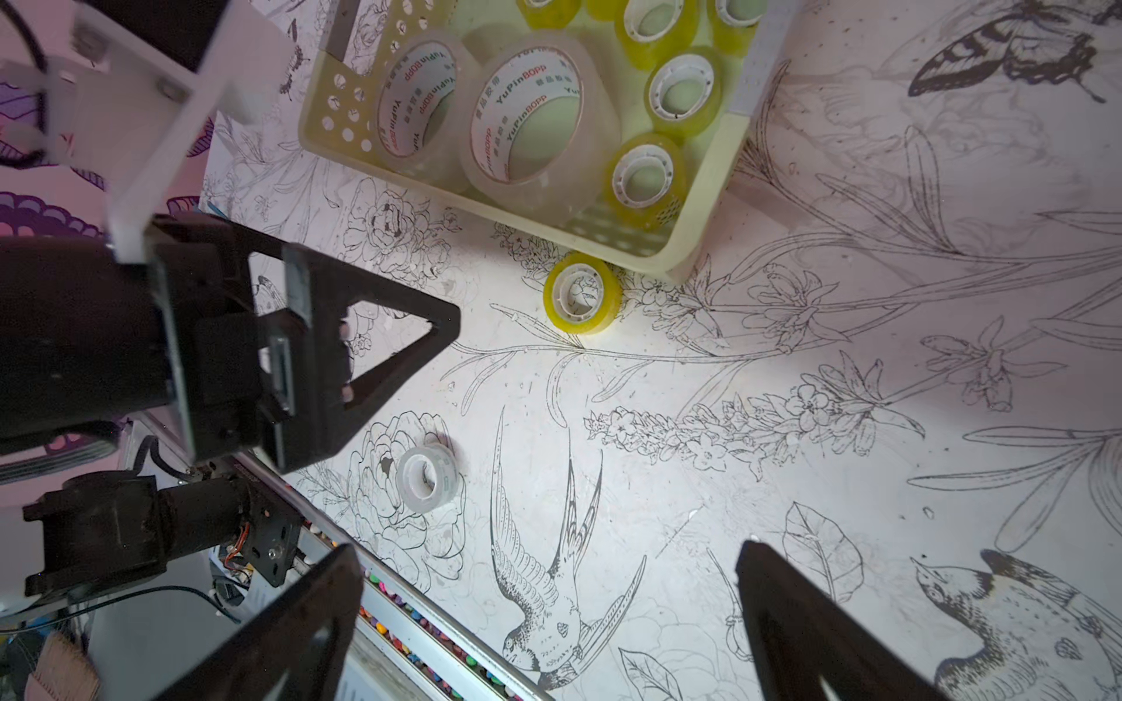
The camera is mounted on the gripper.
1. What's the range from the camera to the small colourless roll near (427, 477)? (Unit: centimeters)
Estimated at 31.7 cm.
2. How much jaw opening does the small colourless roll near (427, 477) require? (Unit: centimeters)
My estimate is 5.1 cm.
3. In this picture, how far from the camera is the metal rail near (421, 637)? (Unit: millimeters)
About 311 mm.
